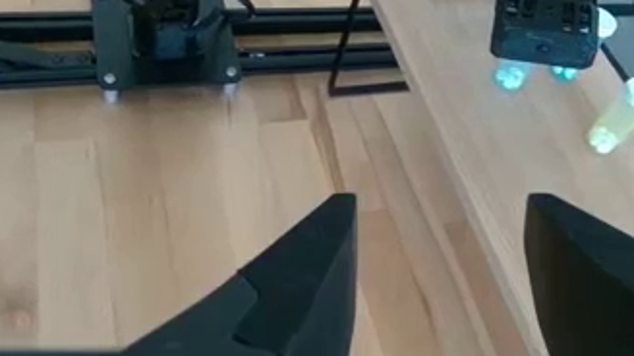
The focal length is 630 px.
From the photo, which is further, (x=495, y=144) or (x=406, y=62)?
(x=406, y=62)

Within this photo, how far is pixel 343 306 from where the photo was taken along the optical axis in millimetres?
91

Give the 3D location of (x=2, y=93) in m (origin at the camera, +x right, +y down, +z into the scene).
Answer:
(-0.269, -0.074, 0.551)

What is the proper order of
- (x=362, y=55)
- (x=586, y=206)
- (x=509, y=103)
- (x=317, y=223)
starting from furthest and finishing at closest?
(x=362, y=55) → (x=509, y=103) → (x=586, y=206) → (x=317, y=223)

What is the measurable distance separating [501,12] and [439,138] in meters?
0.127

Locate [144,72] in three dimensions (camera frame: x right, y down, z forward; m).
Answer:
(-0.154, -0.096, 0.565)

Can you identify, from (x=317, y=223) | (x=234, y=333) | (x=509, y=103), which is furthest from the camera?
(x=509, y=103)

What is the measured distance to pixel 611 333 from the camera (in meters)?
0.073

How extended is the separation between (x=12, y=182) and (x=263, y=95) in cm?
22.8

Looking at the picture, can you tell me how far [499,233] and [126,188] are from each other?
0.304 m

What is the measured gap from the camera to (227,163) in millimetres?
559

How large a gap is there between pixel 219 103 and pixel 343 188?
14.3 centimetres

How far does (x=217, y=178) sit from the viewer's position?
0.548 m

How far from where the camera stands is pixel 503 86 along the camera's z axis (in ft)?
1.537

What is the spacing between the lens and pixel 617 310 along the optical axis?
0.231 feet

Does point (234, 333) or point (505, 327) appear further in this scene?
point (505, 327)

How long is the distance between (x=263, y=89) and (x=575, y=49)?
352 millimetres

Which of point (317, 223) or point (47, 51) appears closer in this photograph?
point (317, 223)

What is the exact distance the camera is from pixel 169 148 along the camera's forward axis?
0.555m

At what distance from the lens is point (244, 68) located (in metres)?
0.607

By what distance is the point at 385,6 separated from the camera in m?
0.495

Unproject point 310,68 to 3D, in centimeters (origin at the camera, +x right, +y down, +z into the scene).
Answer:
(-0.6, -11.3, 63.4)

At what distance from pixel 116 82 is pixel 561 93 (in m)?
0.380
